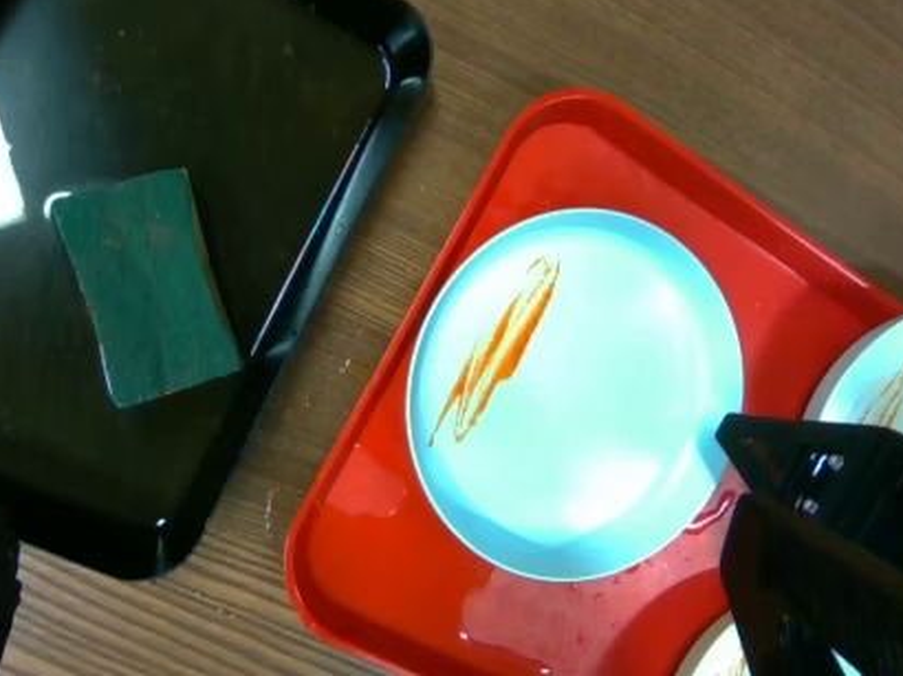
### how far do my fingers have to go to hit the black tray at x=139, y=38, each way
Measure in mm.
103 millimeters to the left / 29 millimeters up / 264 millimeters forward.

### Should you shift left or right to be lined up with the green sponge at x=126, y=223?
Left.

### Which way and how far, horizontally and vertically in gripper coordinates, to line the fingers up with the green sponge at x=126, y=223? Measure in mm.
99 millimeters to the left / 35 millimeters down.

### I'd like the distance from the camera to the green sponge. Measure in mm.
About 291 millimeters.

